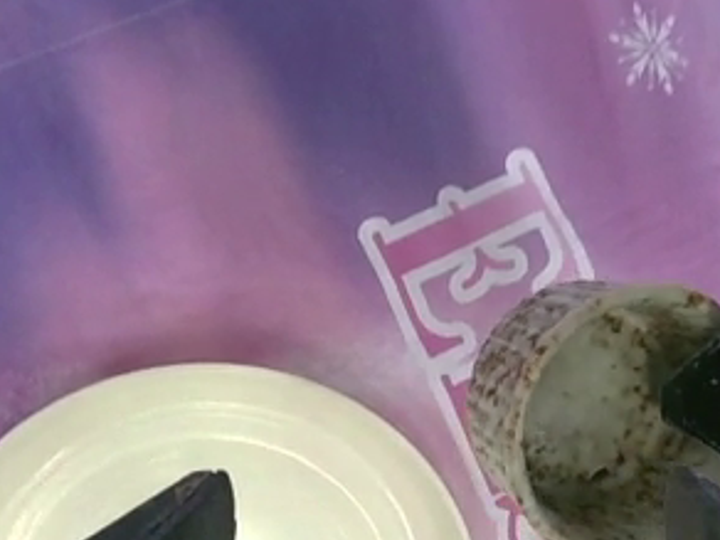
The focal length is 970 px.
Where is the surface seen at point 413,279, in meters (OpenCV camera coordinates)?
(0.020, 0.004, 0.363)

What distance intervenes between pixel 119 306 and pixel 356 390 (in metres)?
0.09

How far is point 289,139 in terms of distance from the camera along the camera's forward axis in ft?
1.17

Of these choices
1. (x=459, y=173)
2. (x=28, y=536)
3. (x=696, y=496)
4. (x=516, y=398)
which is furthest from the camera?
(x=459, y=173)

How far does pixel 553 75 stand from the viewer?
373 millimetres

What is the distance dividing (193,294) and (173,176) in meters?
0.04

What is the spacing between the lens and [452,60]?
1.204 feet

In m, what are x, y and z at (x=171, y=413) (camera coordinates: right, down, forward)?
(-0.065, 0.050, 0.336)

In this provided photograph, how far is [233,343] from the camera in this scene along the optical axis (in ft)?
1.16

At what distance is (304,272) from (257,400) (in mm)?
52

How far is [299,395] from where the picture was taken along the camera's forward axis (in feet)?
1.09

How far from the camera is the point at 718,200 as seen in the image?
1.253ft

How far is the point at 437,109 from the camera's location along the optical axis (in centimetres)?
36.6

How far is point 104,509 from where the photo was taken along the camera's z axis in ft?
1.13

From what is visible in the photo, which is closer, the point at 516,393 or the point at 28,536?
the point at 516,393

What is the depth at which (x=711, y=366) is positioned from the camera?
22.9cm

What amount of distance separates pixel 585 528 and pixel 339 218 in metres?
0.16

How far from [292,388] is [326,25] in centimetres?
13.2

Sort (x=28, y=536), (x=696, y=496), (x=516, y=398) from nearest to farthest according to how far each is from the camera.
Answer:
(x=696, y=496), (x=516, y=398), (x=28, y=536)

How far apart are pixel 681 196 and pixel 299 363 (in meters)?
0.17

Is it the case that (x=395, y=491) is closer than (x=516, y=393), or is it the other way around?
(x=516, y=393)

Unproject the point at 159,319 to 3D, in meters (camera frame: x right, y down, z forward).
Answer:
(-0.071, 0.018, 0.350)

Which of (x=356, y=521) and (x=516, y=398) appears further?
(x=356, y=521)
